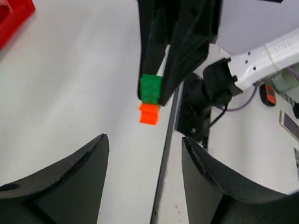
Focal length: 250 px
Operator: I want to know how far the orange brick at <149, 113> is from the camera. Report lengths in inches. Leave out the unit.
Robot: 8.7
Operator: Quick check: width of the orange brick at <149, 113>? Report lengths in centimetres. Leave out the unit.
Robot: 1.7
